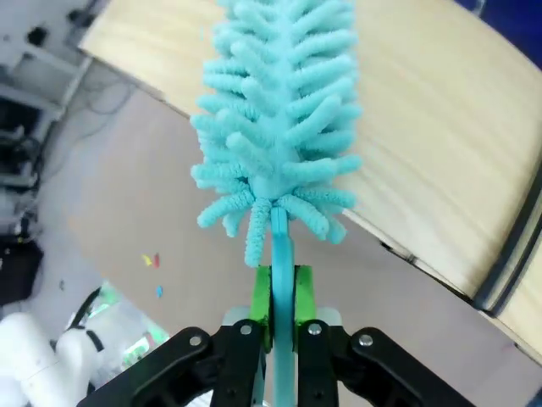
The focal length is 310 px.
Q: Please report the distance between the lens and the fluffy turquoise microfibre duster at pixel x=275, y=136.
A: I'd estimate 11.5 cm.
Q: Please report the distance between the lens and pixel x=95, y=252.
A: I'd estimate 61.1 cm.
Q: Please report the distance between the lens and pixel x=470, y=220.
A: I'd estimate 17.5 cm.
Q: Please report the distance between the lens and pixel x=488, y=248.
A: I'd estimate 17.2 cm.
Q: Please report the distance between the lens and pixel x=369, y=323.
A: I'd estimate 51.5 cm.
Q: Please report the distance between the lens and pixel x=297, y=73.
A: I'd estimate 11.4 cm.
